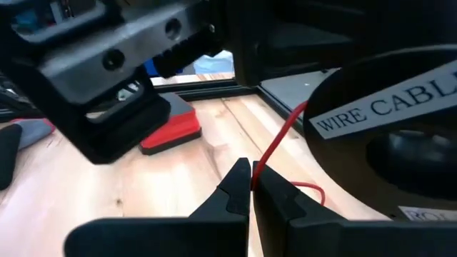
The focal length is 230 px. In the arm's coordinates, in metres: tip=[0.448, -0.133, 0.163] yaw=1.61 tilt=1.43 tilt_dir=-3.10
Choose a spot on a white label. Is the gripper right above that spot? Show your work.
White label: pixel (424, 95)
Spot straight below the gripper: (252, 168)
Offset right in the image ≈ 0.030 m
Offset up in the image ≈ -0.040 m (measured parallel to the ground, though from here the point appears above the landing spot)
Image right, in the arm's axes = (cos(yaw), sin(yaw)) = (cos(1.61), sin(1.61)) = (-0.039, 0.999)
Image up, in the arm's axes = (-sin(yaw), cos(yaw)) = (-0.999, -0.039)
Move = offset right · image right + offset up · image up = 0.030 · (-0.039, 0.999) + (-0.040) · (-0.999, -0.039) = (0.039, 0.032) m
Goal = tip + move = (0.448, -0.133) + (0.039, 0.032) = (0.487, -0.101) m
Length of the move = √(0.039² + 0.032²) = 0.050 m
Lined up (within 0.02 m)? 0.050 ≥ 0.02, so no
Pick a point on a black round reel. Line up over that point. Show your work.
Black round reel: pixel (389, 160)
Spot straight below the gripper: (252, 168)
Offset right in the image ≈ 0.038 m
Offset up in the image ≈ -0.031 m (measured parallel to the ground, though from here the point appears above the landing spot)
Image right, in the arm's axes = (cos(yaw), sin(yaw)) = (cos(1.61), sin(1.61)) = (-0.039, 0.999)
Image up, in the arm's axes = (-sin(yaw), cos(yaw)) = (-0.999, -0.039)
Move = offset right · image right + offset up · image up = 0.038 · (-0.039, 0.999) + (-0.031) · (-0.999, -0.039) = (0.029, 0.039) m
Goal = tip + move = (0.448, -0.133) + (0.029, 0.039) = (0.477, -0.094) m
Length of the move = √(0.029² + 0.039²) = 0.049 m
Lined up already (within 0.02 m)? 0.049 ≥ 0.02, so no
